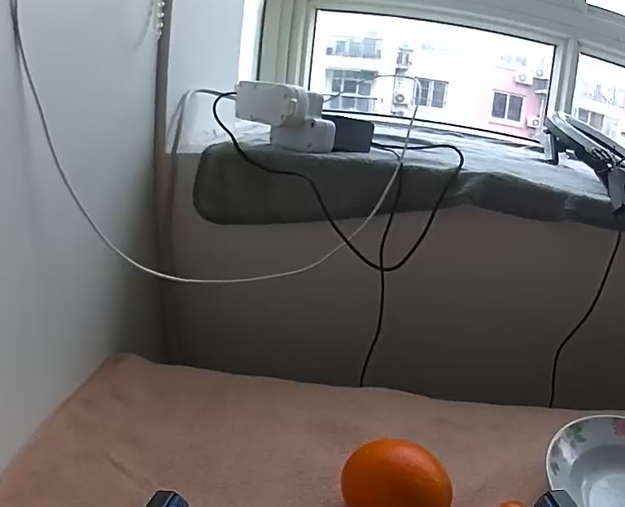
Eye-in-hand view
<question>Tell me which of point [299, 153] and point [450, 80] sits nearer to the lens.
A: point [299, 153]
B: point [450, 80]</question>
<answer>A</answer>
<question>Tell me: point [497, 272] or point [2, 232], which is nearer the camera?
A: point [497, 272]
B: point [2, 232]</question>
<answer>B</answer>
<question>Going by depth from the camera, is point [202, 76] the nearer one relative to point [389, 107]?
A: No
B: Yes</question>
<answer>B</answer>
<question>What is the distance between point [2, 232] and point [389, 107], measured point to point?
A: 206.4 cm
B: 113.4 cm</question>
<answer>B</answer>
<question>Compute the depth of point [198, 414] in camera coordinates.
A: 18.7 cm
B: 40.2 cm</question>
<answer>B</answer>
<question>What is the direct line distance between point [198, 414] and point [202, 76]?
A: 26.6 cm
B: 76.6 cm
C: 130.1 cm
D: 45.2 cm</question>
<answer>D</answer>
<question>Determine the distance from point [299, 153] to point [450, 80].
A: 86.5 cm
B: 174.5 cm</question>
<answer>A</answer>
